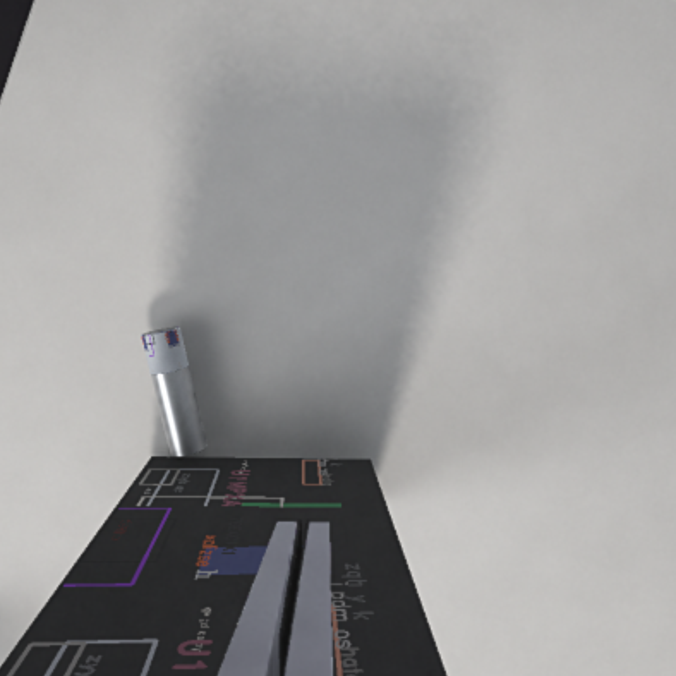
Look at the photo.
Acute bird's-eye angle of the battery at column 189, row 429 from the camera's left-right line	80°
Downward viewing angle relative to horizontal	81°
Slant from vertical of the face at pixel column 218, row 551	0°
